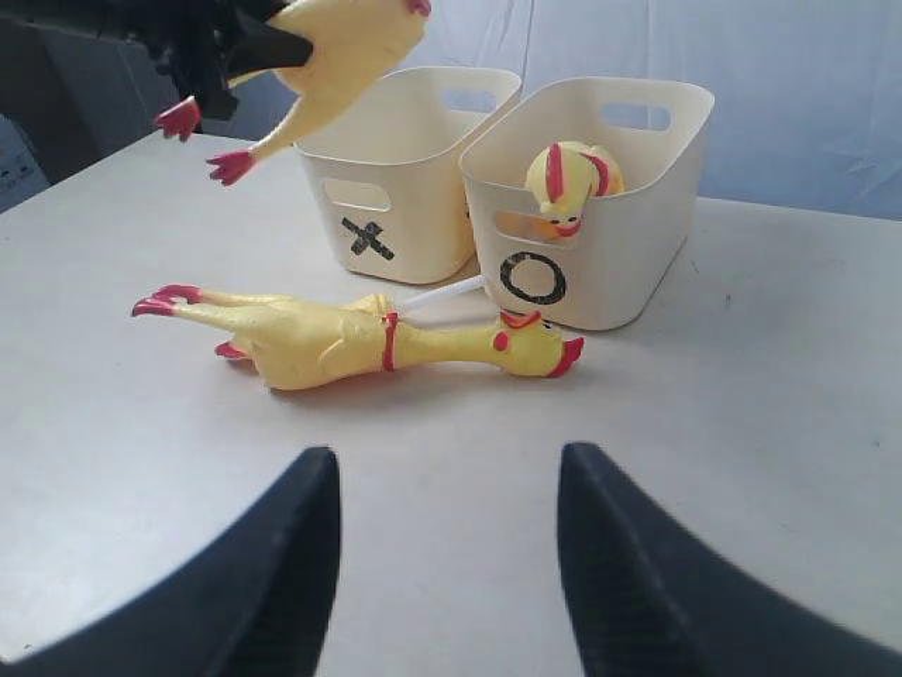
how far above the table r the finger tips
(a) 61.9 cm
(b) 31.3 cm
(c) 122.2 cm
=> (b) 31.3 cm
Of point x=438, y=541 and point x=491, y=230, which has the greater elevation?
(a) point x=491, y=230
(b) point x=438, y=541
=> (a) point x=491, y=230
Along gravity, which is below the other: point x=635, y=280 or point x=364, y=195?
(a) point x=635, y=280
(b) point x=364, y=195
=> (a) point x=635, y=280
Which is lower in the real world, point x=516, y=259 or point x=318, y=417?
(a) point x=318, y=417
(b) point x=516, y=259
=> (a) point x=318, y=417
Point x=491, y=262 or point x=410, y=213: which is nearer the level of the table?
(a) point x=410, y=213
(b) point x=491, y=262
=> (b) point x=491, y=262
